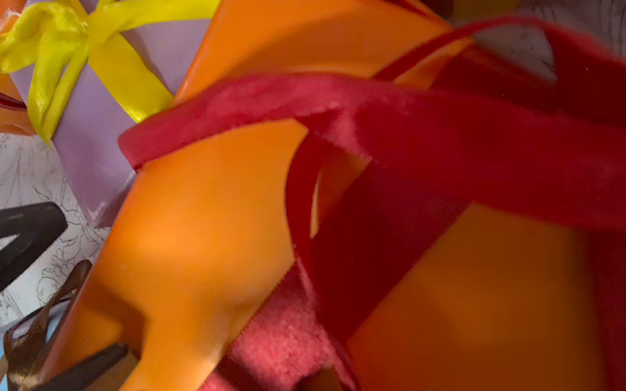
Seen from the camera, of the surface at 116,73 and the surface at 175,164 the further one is the surface at 116,73.
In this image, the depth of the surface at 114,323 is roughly eleven centimetres.
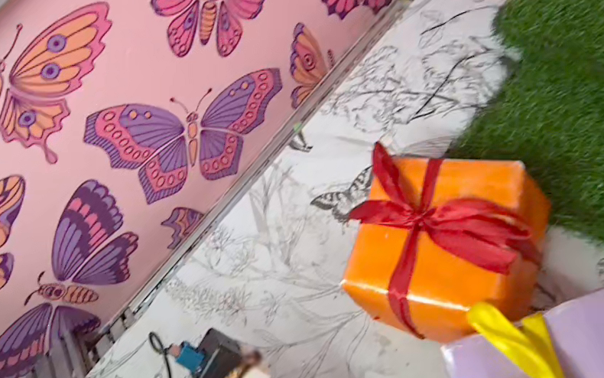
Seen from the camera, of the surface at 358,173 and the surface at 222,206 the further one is the surface at 222,206.
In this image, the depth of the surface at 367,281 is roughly forty-seven centimetres.
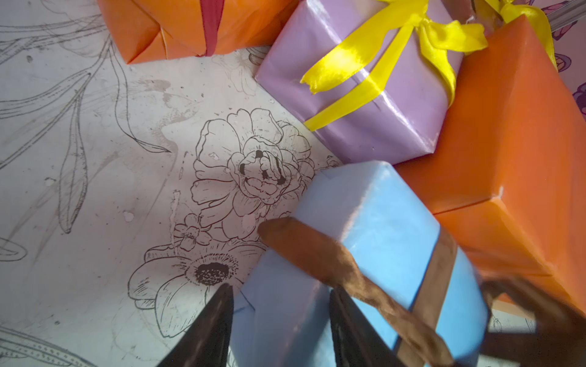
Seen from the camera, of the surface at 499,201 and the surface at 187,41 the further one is the surface at 187,41.
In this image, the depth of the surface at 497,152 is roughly thirteen centimetres.
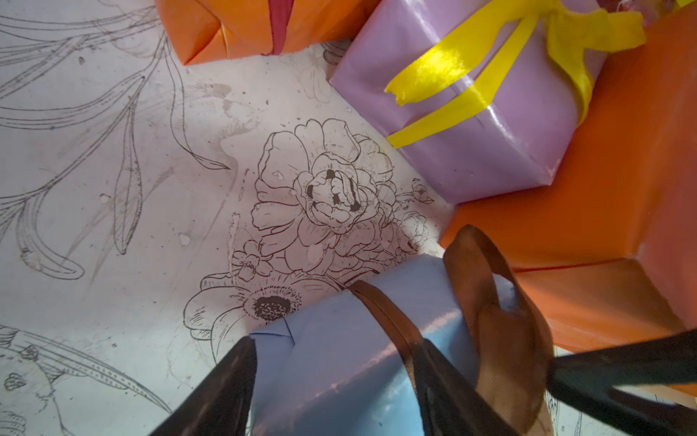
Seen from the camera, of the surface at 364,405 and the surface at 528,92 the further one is the surface at 528,92.
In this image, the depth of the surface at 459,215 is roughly twenty centimetres.
